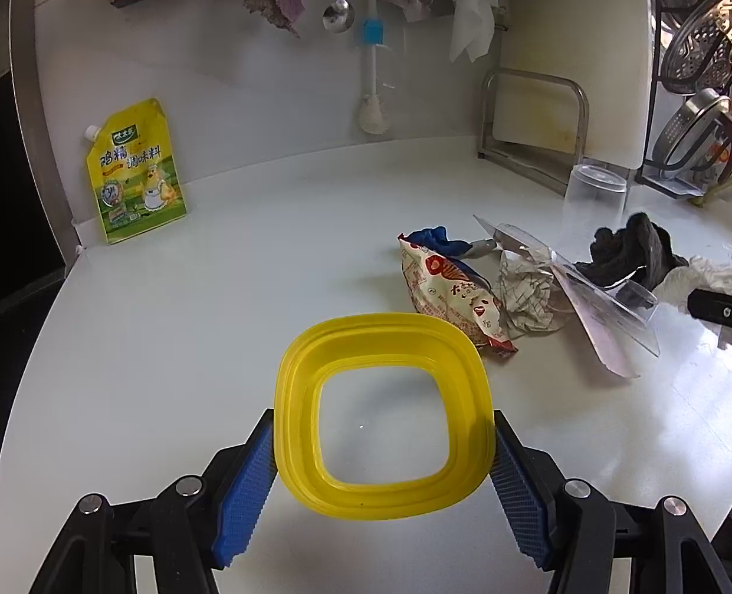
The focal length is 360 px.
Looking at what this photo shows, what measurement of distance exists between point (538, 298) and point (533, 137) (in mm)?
377

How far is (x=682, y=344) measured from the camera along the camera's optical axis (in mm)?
206

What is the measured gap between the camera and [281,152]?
0.485 meters

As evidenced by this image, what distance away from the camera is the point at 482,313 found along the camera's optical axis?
205mm

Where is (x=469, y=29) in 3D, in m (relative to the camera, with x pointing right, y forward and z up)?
(0.137, 0.390, 0.380)

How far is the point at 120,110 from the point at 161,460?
449 mm

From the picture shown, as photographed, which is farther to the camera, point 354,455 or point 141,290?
point 141,290

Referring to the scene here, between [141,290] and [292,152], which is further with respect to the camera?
[292,152]

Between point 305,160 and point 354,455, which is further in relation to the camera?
point 305,160

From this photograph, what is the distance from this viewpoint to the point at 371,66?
453mm

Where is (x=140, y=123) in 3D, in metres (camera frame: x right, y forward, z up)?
(-0.305, 0.376, 0.239)

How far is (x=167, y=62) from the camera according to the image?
0.349 meters

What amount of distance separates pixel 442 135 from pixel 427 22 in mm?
200

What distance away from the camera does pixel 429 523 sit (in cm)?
13.6

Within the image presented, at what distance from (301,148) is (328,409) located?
1.370ft

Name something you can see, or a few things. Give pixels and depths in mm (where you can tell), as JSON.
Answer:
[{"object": "yellow square ring", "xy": [384, 416]}, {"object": "white counter", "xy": [195, 342], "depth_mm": 242}]

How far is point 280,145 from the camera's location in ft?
1.572

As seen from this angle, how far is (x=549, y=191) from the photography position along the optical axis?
45.5 centimetres
